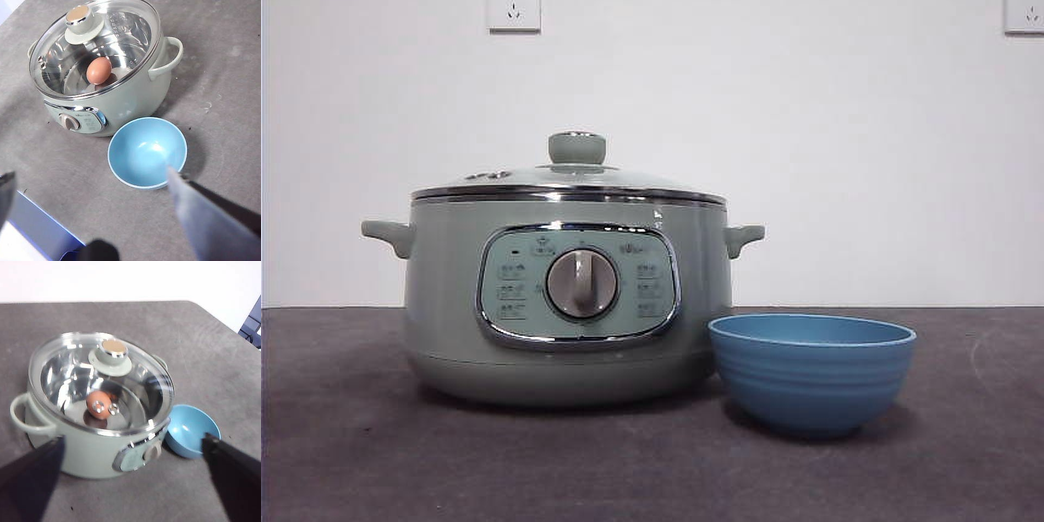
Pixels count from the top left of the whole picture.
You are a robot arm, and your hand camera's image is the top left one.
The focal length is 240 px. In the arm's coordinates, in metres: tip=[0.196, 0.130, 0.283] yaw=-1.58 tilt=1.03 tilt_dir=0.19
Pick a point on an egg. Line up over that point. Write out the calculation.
Egg: at (99, 71)
Where the gripper would land: (153, 259)
Error right in the picture ≈ -0.047 m
Error up in the picture ≈ 0.300 m
Picture right, in the arm's axes = (cos(yaw), sin(yaw)) = (cos(-1.58), sin(-1.58)) = (-0.009, -1.000)
Picture up, in the arm's axes = (-sin(yaw), cos(yaw)) = (1.000, -0.009)
Move = error right * picture right + error up * picture up = -0.047 * (-0.009, -1.000) + 0.300 * (1.000, -0.009) = (0.300, 0.044) m
New position = tip + move = (0.196, 0.130) + (0.300, 0.044) = (0.496, 0.174) m
Distance to move = sqrt(0.300^2 + 0.044^2) = 0.303 m
Lined up before moving (within 0.02 m)? 0.303 >= 0.02, so no
